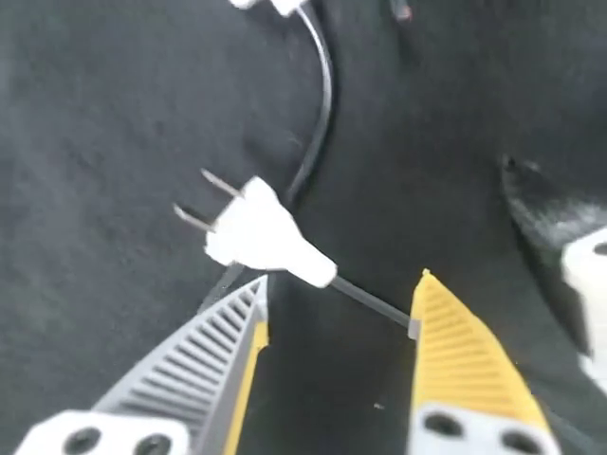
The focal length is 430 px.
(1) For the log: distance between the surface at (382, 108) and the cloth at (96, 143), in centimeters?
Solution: About 8.8 centimeters apart.
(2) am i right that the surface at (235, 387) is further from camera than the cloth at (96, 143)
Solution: No
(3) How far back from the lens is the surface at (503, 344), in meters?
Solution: Close to 0.168 meters.
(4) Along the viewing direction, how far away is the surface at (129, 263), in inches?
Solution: I'd estimate 5.4 inches.
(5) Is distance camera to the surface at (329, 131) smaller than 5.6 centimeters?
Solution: No
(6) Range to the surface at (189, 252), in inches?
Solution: Roughly 5.5 inches from the viewpoint.
